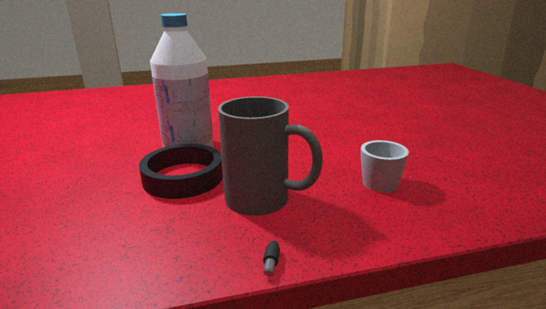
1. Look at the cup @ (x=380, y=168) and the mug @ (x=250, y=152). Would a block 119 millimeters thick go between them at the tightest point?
No.
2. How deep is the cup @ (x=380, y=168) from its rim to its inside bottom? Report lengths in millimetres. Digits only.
39
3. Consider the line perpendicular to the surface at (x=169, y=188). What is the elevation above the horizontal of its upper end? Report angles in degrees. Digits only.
0
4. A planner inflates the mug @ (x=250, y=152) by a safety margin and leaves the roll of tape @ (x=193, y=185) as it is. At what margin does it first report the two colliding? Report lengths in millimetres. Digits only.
19
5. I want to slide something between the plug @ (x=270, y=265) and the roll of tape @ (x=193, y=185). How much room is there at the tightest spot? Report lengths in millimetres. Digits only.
121
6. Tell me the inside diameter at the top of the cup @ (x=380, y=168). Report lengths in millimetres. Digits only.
42
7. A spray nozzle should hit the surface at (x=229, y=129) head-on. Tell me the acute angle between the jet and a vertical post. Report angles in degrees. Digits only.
90
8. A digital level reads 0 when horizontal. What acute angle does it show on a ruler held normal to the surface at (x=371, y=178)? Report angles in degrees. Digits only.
10
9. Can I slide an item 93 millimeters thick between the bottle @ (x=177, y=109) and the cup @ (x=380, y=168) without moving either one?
Yes.
